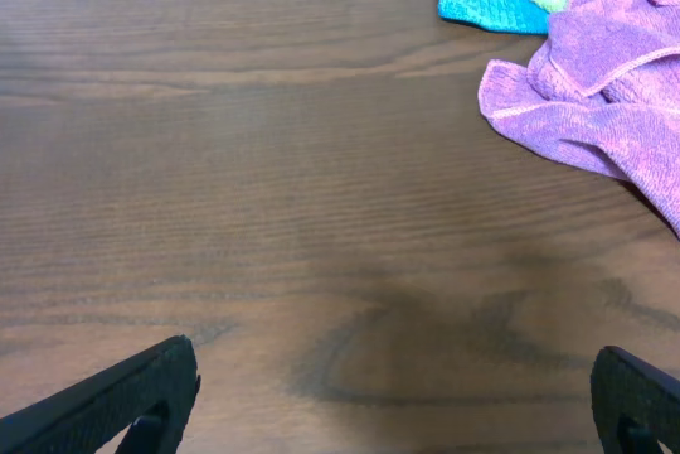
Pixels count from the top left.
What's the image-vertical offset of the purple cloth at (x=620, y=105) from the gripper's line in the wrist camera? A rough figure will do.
Up: 4cm
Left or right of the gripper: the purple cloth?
Right
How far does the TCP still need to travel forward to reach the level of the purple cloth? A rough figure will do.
18cm
